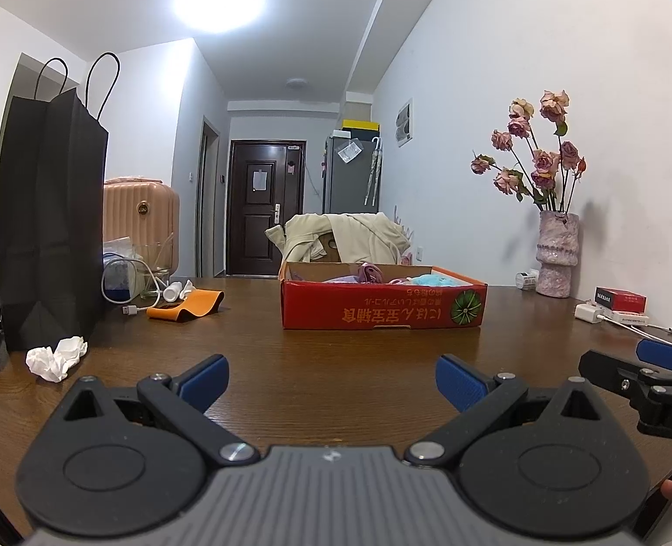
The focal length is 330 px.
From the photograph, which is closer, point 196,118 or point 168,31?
point 168,31

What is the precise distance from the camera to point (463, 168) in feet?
4.961

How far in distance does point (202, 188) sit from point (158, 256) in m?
3.574

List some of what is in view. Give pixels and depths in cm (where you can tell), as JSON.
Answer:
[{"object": "low red cardboard box", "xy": [383, 303], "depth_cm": 47.0}, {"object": "tall black paper bag", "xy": [48, 218]}, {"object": "red packet", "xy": [620, 298]}, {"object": "charger", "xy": [589, 313], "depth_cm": 51.5}, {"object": "crumpled white tissue", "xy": [56, 357]}, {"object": "orange strap", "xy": [187, 307], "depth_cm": 50.5}]

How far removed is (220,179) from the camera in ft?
14.227

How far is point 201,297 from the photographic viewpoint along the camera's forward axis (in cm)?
52.7

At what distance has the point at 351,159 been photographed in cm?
317.9

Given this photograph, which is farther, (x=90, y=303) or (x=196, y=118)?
(x=196, y=118)

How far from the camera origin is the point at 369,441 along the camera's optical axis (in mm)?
217

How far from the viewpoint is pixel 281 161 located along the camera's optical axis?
4761 mm

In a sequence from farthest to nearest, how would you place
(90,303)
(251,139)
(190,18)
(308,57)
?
(251,139) → (308,57) → (190,18) → (90,303)

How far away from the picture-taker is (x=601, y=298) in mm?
572

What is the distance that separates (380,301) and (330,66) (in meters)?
3.646

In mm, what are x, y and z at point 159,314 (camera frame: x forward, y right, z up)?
(448, -272, -63)

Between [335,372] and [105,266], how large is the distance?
482mm

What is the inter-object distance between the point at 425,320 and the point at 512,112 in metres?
0.682

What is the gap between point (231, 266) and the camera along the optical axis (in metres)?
4.865

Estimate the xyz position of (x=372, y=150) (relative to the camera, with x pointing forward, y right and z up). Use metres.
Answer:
(3.176, 0.375, 1.260)
